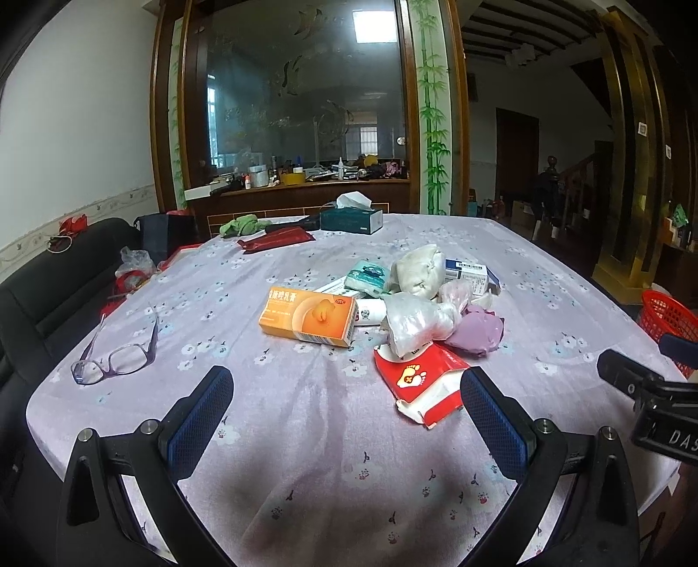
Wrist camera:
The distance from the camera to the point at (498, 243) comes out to 58 cm.
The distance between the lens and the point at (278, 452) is 16 cm.
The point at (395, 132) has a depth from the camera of 116 cm.
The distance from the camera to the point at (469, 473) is 13 cm.
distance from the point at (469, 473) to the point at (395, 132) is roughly 138 cm
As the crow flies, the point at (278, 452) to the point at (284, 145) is 143 cm.
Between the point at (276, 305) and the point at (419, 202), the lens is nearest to the point at (276, 305).
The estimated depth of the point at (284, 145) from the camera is 125 cm.
